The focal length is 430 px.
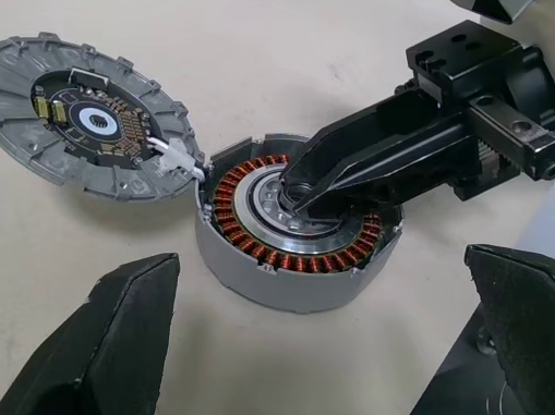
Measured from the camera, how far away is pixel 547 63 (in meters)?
0.146

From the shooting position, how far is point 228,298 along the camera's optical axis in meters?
0.178

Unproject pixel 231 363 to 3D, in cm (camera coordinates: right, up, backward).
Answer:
(-1.7, -5.8, -15.9)

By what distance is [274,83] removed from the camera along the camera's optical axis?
306 millimetres

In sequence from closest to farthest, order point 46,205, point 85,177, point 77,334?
point 77,334 < point 85,177 < point 46,205

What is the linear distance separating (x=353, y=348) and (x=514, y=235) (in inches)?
5.08

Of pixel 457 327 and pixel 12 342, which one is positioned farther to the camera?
pixel 457 327

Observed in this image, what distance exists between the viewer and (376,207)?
173 millimetres

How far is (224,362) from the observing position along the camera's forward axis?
15.9 cm

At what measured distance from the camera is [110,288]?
76mm

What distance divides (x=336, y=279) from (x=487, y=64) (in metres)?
0.092

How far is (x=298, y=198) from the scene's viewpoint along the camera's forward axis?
0.575ft

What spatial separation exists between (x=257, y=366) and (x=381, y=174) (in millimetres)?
84

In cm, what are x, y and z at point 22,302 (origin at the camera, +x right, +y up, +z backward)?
(-9.5, -3.6, -15.9)

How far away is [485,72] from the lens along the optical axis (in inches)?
5.82

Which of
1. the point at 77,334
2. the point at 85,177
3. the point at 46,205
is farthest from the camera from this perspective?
the point at 46,205

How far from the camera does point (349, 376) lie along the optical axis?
16.5 centimetres

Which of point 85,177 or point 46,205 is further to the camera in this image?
point 46,205

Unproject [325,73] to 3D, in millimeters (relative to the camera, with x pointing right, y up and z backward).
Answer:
(37, 102, -330)

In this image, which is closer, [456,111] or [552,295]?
[552,295]

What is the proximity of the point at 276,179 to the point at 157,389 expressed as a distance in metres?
0.116

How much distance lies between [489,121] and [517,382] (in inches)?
3.44

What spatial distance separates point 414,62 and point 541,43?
0.137ft
